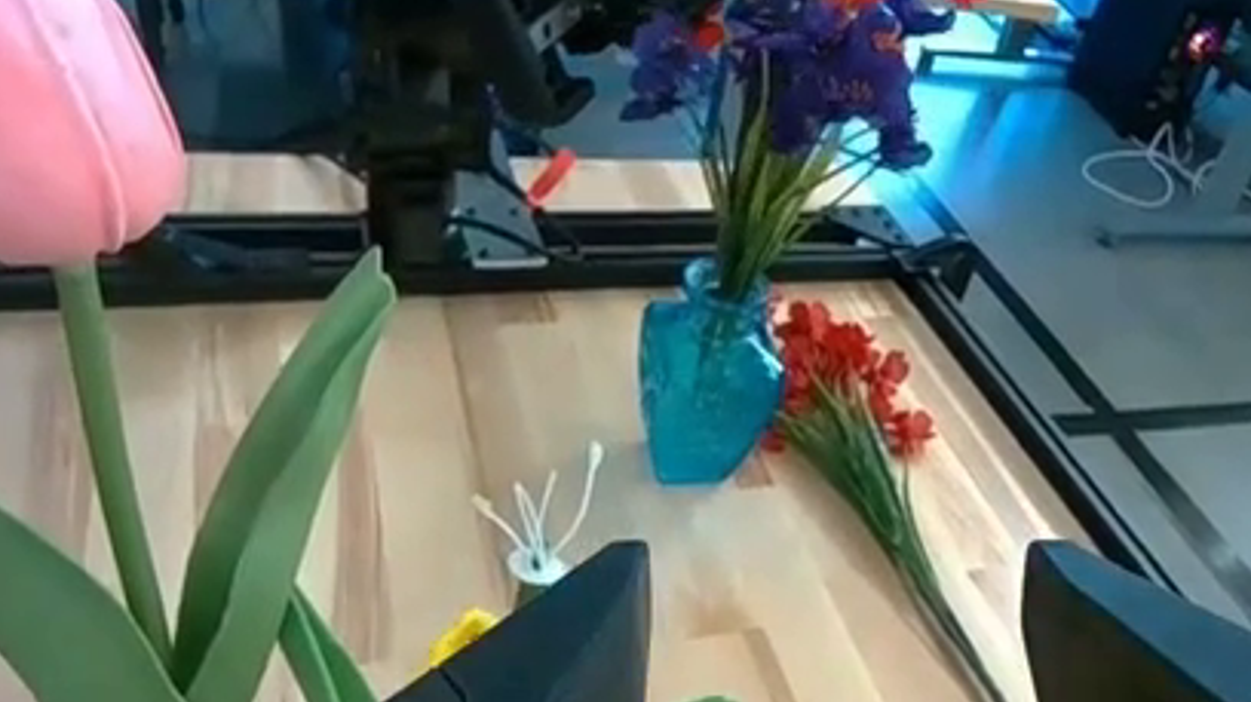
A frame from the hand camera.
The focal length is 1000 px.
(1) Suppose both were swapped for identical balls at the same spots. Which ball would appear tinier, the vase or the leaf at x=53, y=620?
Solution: the vase
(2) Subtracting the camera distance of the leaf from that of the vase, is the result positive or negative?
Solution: positive
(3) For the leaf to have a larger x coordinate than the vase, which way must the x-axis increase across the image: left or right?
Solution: left
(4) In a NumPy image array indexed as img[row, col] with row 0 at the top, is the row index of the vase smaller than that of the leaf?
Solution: yes
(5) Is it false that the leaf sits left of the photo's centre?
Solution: no
